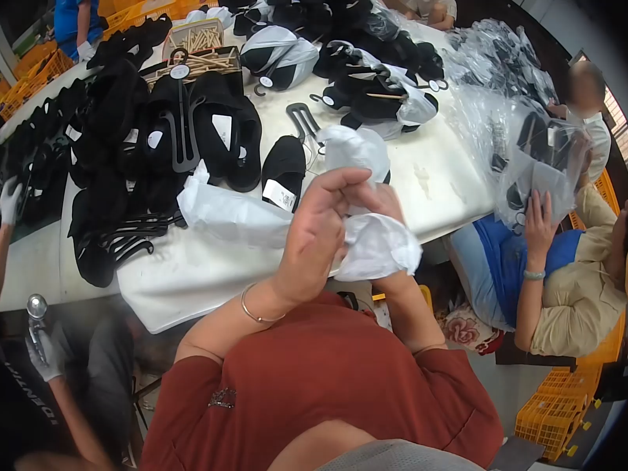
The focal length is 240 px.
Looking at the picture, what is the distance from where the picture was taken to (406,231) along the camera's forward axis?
0.679ft

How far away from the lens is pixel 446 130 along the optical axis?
0.73 metres

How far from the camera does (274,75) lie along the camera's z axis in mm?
588

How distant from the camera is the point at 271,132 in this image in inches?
22.57

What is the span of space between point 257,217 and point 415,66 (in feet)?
3.23

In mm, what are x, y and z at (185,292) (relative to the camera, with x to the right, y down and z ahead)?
(-268, 123, 447)

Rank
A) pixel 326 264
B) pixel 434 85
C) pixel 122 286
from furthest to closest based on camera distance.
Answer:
pixel 434 85, pixel 122 286, pixel 326 264

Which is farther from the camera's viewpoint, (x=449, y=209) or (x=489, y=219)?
(x=489, y=219)

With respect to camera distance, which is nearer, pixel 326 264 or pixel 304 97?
pixel 326 264

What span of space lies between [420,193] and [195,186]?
542 mm

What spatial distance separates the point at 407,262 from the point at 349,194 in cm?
7.7

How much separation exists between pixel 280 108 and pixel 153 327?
0.65m

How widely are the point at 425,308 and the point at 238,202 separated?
0.30 m

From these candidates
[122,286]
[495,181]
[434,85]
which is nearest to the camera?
[122,286]

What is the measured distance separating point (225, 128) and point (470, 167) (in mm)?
765

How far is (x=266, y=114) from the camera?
0.59m

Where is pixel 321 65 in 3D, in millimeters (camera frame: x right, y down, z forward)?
(35, -573, 668)

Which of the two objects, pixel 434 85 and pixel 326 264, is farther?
pixel 434 85

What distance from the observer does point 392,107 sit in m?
0.57

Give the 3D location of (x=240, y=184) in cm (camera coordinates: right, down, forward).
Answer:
(-15.7, -11.1, 49.5)

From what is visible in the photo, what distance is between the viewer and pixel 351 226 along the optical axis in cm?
22.0

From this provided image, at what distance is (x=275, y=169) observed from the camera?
1.799 feet

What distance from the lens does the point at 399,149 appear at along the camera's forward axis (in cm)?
63.4
